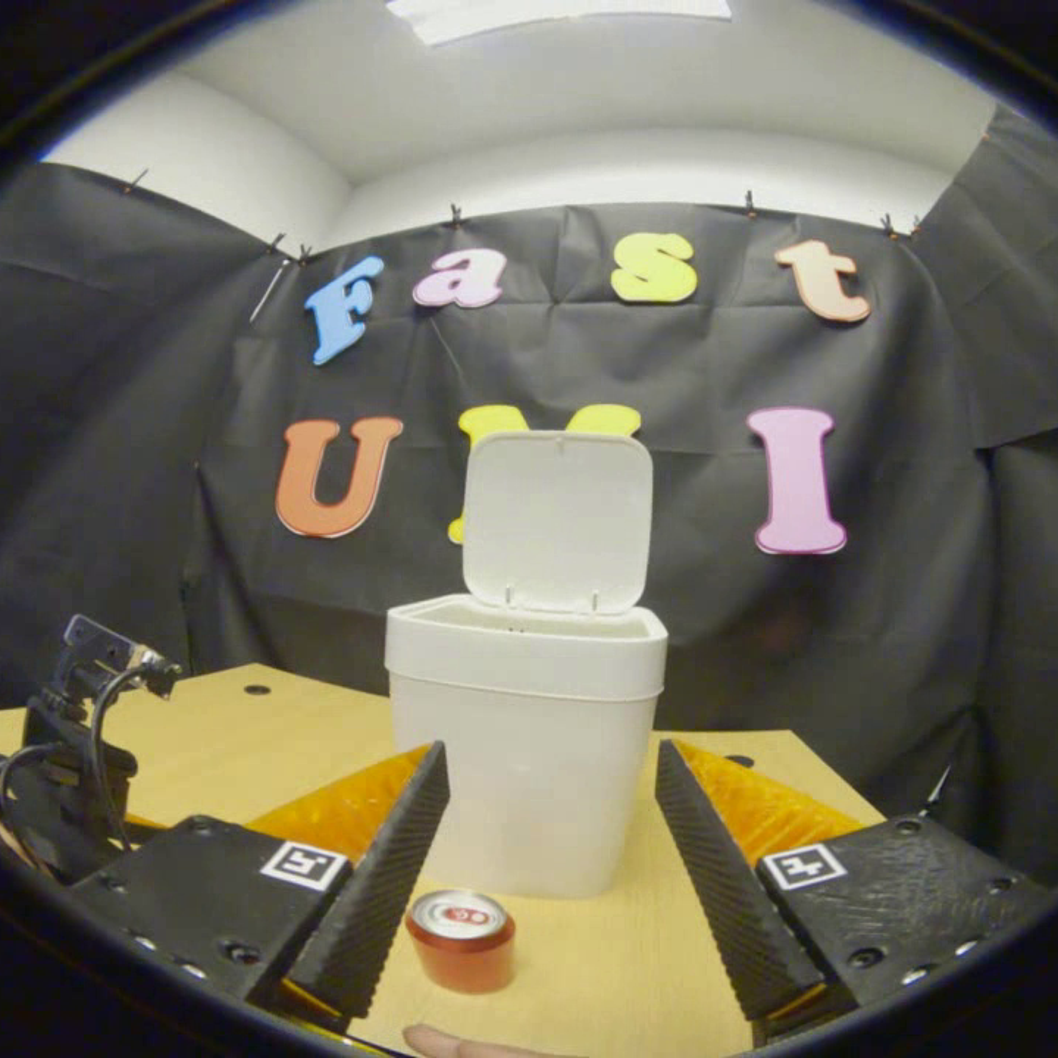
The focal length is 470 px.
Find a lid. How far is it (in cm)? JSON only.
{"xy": [557, 494], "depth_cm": 47.0}
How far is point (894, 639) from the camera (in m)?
0.675
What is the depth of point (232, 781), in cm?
40.9
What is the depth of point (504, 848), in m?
0.289
